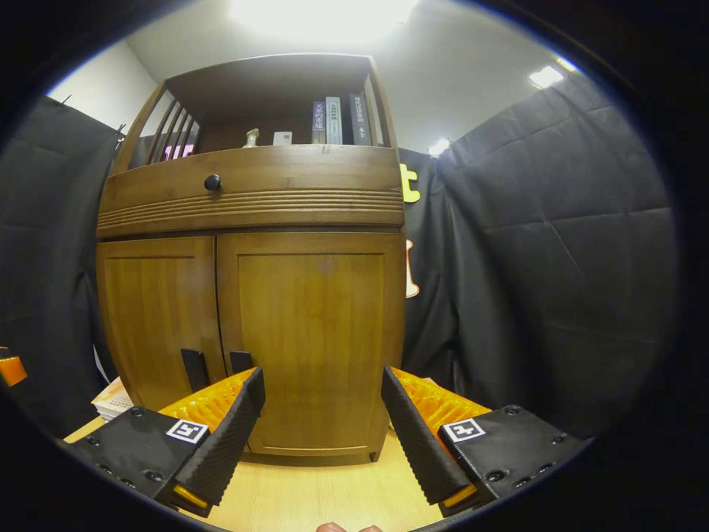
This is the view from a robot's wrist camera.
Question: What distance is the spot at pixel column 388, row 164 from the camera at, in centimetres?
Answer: about 33.7 centimetres

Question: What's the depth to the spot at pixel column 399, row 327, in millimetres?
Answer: about 335 millimetres

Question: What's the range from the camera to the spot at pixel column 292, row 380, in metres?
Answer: about 0.314 metres

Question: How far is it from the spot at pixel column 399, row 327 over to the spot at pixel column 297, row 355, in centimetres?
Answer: about 15.7 centimetres

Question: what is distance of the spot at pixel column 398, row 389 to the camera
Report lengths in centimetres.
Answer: about 11.2 centimetres

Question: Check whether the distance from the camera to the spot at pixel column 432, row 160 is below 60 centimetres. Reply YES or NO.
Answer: NO

